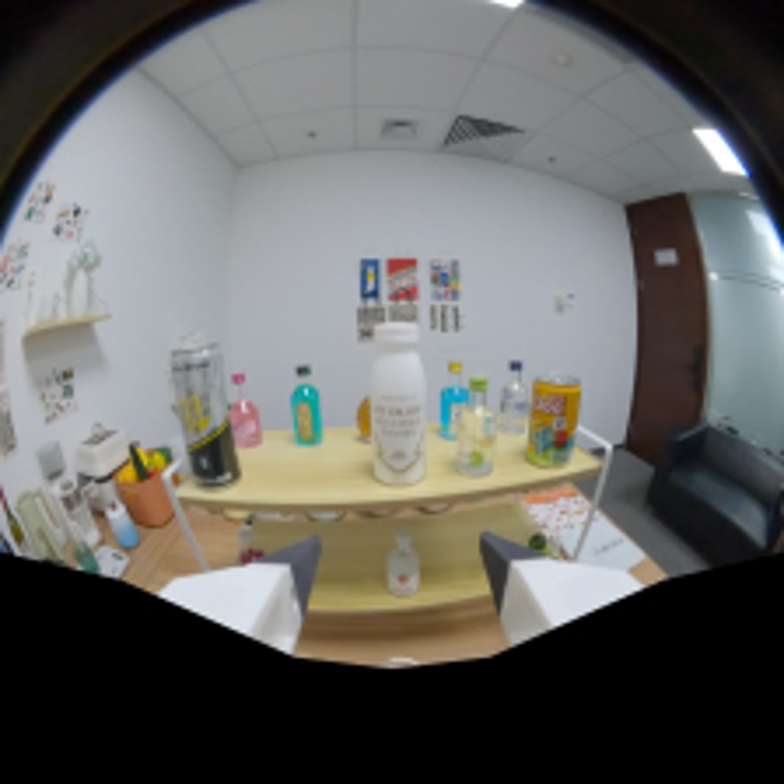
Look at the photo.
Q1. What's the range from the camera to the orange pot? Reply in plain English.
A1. I'd estimate 21.9 inches.

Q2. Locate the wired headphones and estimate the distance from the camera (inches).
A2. I can't spot any wired headphones.

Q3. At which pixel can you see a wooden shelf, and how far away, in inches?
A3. (334, 488), 11.1 inches

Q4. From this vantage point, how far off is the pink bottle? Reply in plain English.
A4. Looks like 14.4 inches.

